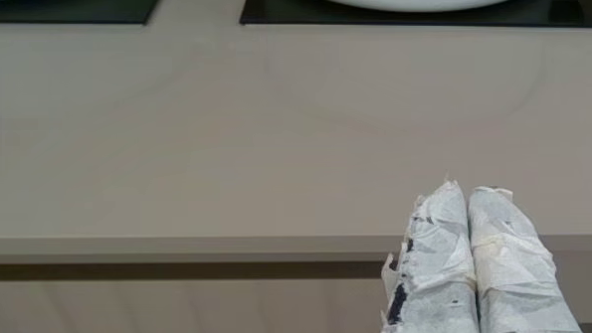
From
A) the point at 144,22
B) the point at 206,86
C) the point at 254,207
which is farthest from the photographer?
the point at 144,22

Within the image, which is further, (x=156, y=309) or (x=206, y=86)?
(x=206, y=86)

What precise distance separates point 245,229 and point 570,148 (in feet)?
0.77

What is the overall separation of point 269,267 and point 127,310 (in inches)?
3.98

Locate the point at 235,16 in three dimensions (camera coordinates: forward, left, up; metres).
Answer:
(0.636, 0.052, 0.136)

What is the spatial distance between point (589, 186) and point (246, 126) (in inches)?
9.76

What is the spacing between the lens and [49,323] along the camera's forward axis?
463 mm

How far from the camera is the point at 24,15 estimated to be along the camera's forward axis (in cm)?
65.5

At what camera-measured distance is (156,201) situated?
0.43 metres

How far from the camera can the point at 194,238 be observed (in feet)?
1.33

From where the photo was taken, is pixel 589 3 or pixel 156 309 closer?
pixel 156 309

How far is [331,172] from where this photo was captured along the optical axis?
1.457 ft

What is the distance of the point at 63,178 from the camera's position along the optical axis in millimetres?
463

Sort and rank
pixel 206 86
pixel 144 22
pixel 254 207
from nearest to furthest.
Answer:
pixel 254 207
pixel 206 86
pixel 144 22

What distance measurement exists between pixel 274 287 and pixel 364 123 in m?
0.14

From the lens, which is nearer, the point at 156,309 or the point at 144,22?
the point at 156,309

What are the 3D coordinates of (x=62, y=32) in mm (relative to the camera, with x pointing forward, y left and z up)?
(628, 199, 114)

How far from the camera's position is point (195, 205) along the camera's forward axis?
42.8 cm

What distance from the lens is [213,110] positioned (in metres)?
0.52

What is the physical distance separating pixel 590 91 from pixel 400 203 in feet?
0.68

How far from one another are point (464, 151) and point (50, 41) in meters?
0.38

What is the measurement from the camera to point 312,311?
1.423 ft

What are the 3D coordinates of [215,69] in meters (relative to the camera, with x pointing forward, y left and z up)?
(0.563, 0.062, 0.078)
